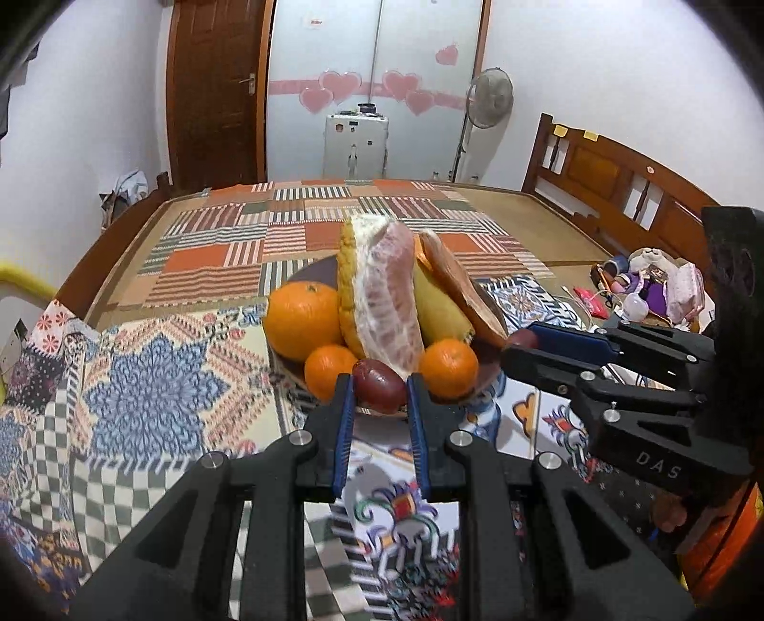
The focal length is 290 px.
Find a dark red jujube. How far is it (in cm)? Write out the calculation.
Location: (378, 386)
Endpoints: (379, 360), (379, 412)
Apparent span = 412 - 360 = 52 px
Actual span ~ 2.2 cm
Distance from the camera = focal length * actual span / apparent span = 290 * 2.2 / 52 = 12.3 cm
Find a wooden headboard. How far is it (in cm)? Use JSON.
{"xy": [621, 187], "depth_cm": 91.9}
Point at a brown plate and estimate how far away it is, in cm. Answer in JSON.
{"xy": [486, 365], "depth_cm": 20.4}
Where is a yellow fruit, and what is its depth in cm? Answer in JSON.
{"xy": [439, 310], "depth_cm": 20.0}
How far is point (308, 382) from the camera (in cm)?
15.6
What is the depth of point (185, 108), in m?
1.61
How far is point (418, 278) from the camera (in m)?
0.20
